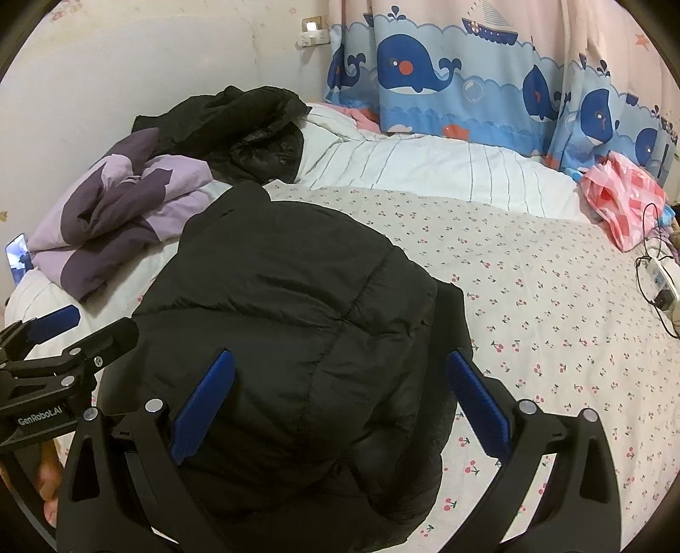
between the cherry-print bedsheet at <531, 297> and the folded black puffer jacket at <276, 319> which is further from camera
The cherry-print bedsheet.

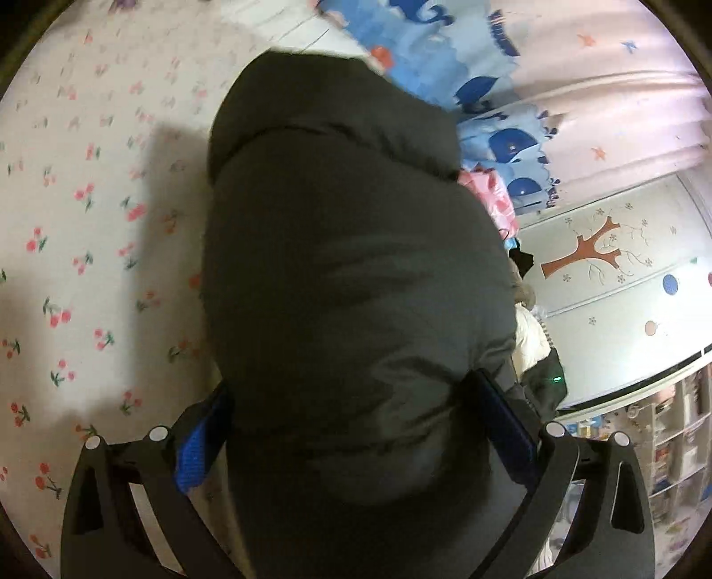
between the point at <374, 415> and the point at <477, 106> which is further from camera
The point at <477, 106>.

